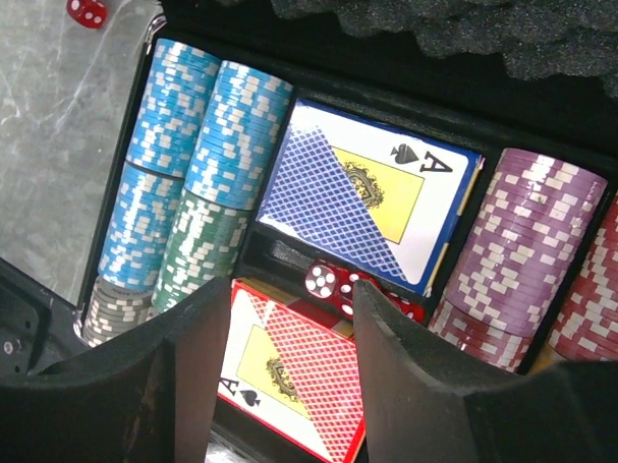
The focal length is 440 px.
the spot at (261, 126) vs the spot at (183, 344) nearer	The spot at (183, 344)
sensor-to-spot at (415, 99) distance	7.3 inches
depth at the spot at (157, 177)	9.3 inches
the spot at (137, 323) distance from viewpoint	10.2 inches
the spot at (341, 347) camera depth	8.3 inches
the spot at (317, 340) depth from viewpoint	8.5 inches
